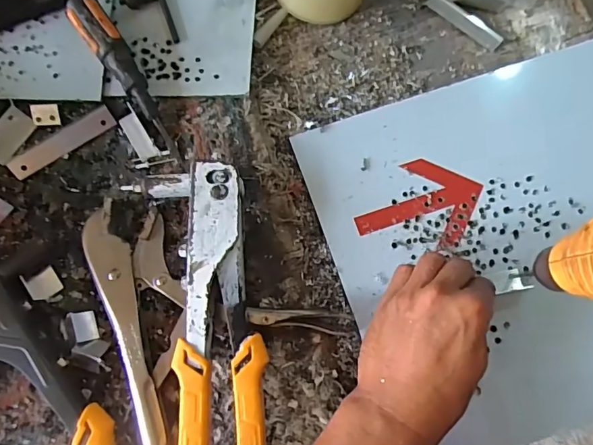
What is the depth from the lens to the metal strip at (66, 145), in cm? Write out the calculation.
Opposite edges: (11, 172), (111, 113)
True span across the view ~ 9.9 cm
Span in pixels = sqrt((111 - 11)**2 + (172 - 113)**2) = 116 px
Focal length ~ 460 px
Distance from the camera = focal length * true span / span in pixels = 460 * 9.9 / 116 = 39.3 cm
